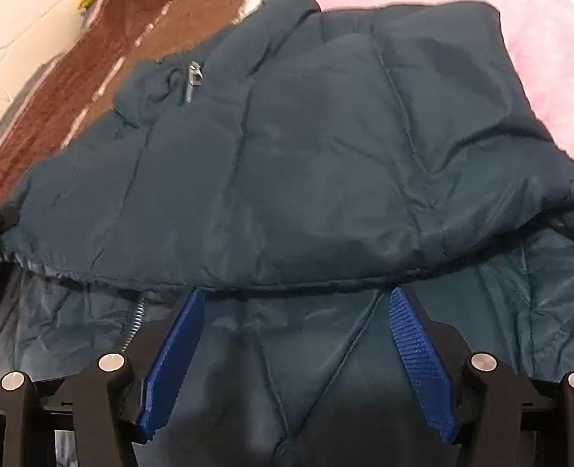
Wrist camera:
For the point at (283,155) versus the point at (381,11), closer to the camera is the point at (283,155).
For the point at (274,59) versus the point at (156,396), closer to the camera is the point at (156,396).
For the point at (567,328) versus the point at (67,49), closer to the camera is the point at (567,328).
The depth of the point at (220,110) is 23.1 centimeters.
